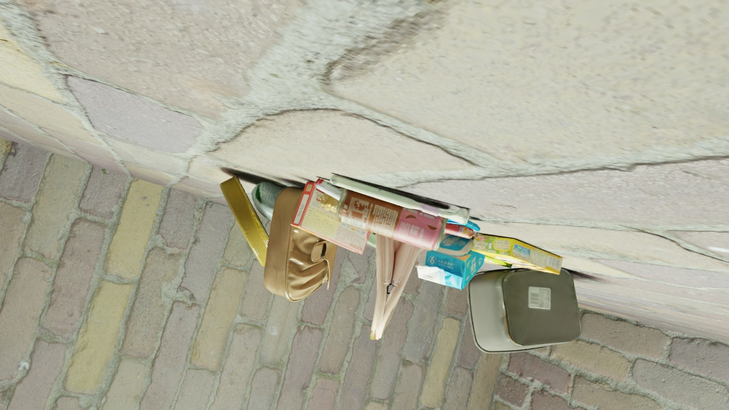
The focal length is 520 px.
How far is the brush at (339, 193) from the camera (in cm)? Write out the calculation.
Opposite edges: (317, 187), (478, 230)
Real size parallel to the image plane ≈ 25.3 cm
Size in the image = √((478 − 317)² + (230 − 187)²) = 167 px
Depth = focal length × real size / size in the image = 520 × 25.3 / 167 = 78.8 cm
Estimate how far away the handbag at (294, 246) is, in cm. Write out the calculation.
Opposite edges: (302, 189), (287, 298)
Real size parallel to the image plane ≈ 20.2 cm
Size in the image = √((302 − 287)² + (298 − 189)²) = 110 px
Depth = focal length × real size / size in the image = 520 × 20.2 / 110 = 95.5 cm
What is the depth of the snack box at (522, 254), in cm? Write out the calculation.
Opposite edges: (472, 245), (562, 261)
Real size parallel to the image plane ≈ 15.7 cm
Size in the image = √((562 − 472)² + (261 − 245)²) = 91 px
Depth = focal length × real size / size in the image = 520 × 15.7 / 91 = 89.7 cm
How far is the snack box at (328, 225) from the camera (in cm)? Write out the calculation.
Opposite edges: (299, 202), (369, 233)
Real size parallel to the image plane ≈ 13.0 cm
Size in the image = √((369 − 299)² + (233 − 202)²) = 77 px
Depth = focal length × real size / size in the image = 520 × 13.0 / 77 = 87.8 cm
